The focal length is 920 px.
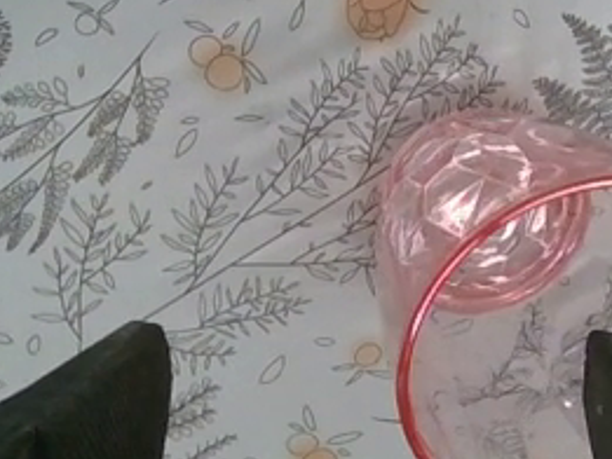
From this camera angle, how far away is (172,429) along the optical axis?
287mm

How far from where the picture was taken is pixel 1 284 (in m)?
0.263

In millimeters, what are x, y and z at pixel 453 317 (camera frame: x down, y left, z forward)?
(27, -46, 282)

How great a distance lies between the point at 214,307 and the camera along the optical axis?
0.272 meters

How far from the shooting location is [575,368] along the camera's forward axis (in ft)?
0.966

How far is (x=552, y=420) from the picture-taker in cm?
30.2

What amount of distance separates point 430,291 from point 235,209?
0.325 feet

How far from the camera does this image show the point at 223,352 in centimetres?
27.9

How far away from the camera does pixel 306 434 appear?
0.294 m

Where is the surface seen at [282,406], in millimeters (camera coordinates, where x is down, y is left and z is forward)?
(55, 7, 288)

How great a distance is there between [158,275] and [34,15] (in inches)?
3.09

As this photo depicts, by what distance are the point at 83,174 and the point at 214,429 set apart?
9.1 cm

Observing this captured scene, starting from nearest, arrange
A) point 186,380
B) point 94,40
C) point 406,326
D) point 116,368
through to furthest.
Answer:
point 116,368
point 406,326
point 94,40
point 186,380

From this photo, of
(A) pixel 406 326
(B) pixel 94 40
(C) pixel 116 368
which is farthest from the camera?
(B) pixel 94 40

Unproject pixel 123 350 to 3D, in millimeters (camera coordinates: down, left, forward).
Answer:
(17, 25, 130)

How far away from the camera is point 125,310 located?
0.270m

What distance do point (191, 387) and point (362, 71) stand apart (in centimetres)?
10.9

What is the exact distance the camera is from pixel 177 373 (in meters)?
0.279

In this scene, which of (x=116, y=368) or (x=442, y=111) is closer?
(x=116, y=368)

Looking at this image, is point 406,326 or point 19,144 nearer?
point 406,326

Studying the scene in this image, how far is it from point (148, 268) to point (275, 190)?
0.043 m

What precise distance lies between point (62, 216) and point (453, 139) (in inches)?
4.29
